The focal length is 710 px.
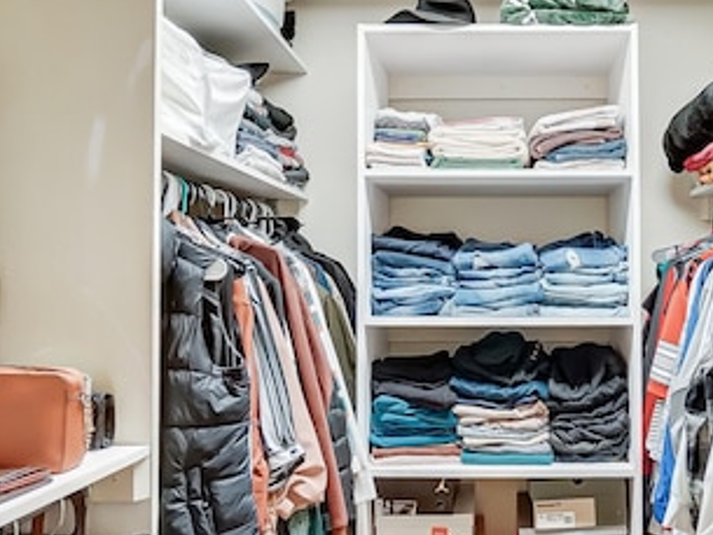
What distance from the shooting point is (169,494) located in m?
1.34

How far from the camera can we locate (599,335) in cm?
216

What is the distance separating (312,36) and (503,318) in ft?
3.90

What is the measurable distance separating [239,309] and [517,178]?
89 centimetres

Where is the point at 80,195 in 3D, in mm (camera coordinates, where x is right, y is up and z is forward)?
(-463, 122, 1368)

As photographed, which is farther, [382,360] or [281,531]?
[382,360]

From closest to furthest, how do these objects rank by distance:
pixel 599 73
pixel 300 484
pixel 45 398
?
pixel 45 398
pixel 300 484
pixel 599 73

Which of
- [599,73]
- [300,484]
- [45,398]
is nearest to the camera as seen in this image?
[45,398]

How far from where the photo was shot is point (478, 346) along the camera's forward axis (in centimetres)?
210

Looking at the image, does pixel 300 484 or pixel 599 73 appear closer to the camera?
pixel 300 484

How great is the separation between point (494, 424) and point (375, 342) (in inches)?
17.2

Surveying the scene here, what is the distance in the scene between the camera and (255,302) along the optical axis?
162 cm

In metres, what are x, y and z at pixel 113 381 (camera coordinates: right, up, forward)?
(-0.41, -0.20, 1.34)

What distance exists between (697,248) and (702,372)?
590mm

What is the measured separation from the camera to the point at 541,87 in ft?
7.58

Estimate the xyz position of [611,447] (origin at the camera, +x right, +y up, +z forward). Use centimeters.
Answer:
(71, -50, 186)

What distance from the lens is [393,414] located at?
6.61ft

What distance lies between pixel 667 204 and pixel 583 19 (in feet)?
2.30

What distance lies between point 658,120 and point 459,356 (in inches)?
41.8

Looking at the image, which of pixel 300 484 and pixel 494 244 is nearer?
pixel 300 484

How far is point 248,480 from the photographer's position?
4.51 ft

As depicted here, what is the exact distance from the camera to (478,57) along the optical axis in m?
2.19

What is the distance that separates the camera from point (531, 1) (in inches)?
79.4
